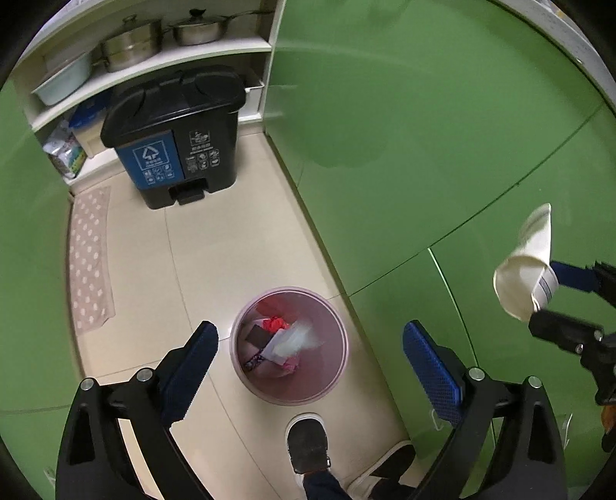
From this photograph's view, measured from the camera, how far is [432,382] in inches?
2.96

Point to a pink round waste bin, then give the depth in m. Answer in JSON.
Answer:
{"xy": [291, 346], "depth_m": 0.560}

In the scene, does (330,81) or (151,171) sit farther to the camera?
(151,171)

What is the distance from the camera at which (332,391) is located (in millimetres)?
619

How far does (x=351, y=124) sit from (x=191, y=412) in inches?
32.45

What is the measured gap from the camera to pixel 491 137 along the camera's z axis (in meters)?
0.186

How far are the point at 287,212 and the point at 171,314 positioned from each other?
0.505m

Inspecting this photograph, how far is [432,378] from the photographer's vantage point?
0.075m

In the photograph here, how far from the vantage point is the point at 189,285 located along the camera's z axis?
0.640m

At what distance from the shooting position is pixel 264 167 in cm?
85.5

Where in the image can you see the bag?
(525, 269)

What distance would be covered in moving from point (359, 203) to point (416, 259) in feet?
0.585

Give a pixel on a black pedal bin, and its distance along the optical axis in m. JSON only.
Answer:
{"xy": [173, 134], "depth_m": 0.461}

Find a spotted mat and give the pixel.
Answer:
[90,262]

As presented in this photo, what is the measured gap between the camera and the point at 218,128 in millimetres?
525

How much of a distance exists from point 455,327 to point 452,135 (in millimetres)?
298

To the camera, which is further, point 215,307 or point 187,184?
point 187,184

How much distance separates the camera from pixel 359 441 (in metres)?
0.571

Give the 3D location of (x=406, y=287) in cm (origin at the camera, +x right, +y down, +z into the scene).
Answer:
(18.5, 5.4, 43.1)

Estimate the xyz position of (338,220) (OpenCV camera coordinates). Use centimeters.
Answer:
(7.0, -10.2, 59.4)
